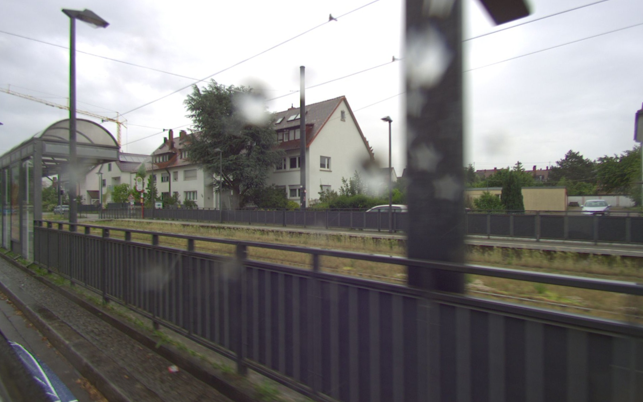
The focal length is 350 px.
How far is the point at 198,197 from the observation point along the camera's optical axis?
44835mm

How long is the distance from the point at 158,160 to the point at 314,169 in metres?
31.8

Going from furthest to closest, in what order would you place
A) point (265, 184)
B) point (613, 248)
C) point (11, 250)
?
point (265, 184), point (11, 250), point (613, 248)

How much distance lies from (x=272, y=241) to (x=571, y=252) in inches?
387

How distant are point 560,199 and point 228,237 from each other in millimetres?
38892

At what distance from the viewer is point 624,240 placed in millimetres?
9568

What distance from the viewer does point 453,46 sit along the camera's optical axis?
1505 mm

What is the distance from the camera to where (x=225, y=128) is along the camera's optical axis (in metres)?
30.2

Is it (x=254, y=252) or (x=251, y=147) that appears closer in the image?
(x=254, y=252)

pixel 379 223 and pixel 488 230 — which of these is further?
pixel 379 223

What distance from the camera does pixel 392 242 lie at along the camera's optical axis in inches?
446

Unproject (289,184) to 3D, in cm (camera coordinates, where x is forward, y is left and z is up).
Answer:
(3423, 311, 156)

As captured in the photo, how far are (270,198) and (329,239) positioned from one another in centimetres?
2007

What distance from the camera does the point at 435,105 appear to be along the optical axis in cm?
162

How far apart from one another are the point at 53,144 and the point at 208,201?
38.4 m

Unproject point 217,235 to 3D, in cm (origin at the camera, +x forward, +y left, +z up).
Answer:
(1732, 515, -166)

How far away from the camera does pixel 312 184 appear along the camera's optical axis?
3287 centimetres

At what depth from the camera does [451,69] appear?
5.09ft

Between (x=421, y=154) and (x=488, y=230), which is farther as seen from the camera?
(x=488, y=230)

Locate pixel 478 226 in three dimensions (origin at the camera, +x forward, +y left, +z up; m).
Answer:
(12.01, -5.37, -0.85)

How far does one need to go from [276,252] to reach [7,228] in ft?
23.4

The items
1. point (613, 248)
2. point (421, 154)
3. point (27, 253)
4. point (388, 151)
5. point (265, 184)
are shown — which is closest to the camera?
point (421, 154)

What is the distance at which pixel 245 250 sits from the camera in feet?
37.0
